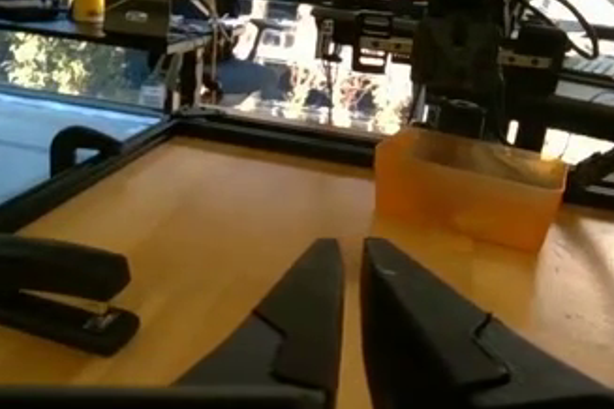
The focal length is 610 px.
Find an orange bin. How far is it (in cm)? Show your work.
Location: (474, 186)
Opposite edges: (376, 165), (559, 209)
Size in pixels = √((559 - 376)² + (209 - 165)²) = 188 px
Actual size ≈ 17.8 cm
Depth = focal length × actual size / size in pixels = 610 × 17.8 / 188 = 57.8 cm
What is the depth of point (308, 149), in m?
0.80
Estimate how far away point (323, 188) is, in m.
0.69
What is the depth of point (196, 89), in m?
2.47
